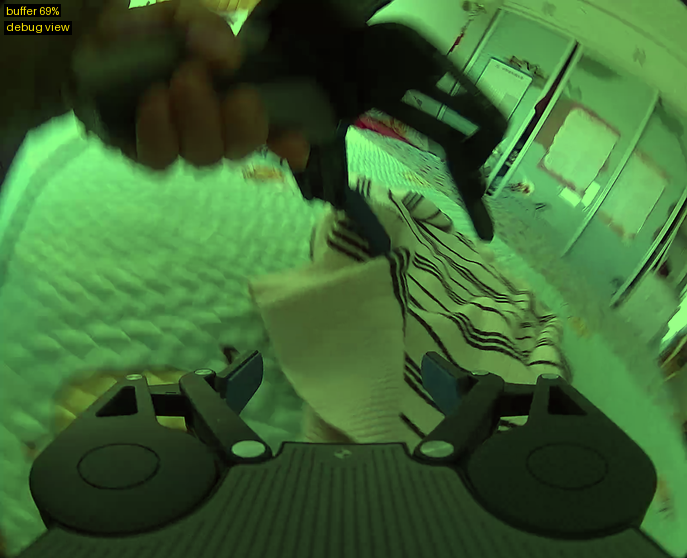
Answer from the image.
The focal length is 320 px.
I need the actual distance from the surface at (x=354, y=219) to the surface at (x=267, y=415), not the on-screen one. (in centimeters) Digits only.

14.9

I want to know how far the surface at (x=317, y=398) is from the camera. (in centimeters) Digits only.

18.3

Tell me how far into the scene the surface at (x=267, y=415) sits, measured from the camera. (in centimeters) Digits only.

16.4

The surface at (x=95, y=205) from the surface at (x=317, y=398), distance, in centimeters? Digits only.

27.0

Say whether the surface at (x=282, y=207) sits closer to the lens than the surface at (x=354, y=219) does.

no

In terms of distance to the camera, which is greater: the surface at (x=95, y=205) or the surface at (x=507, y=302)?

surface at (x=507, y=302)

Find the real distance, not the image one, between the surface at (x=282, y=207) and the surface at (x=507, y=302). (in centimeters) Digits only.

35.3

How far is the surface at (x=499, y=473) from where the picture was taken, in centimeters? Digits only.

4.6

